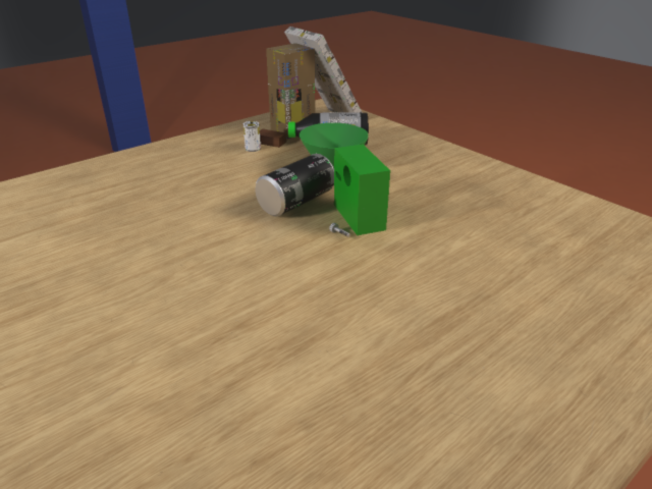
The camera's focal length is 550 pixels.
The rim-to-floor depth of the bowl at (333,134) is 0.056 m.
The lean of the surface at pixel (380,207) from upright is 0 deg.
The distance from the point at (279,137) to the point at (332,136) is 0.115 m.
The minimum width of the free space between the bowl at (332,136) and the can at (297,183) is 0.029 m.
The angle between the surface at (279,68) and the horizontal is 90 deg.
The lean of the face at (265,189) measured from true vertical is 0 deg.
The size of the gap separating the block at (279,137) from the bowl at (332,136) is 0.086 m.
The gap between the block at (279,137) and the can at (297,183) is 0.175 m.
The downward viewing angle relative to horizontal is 33 deg.
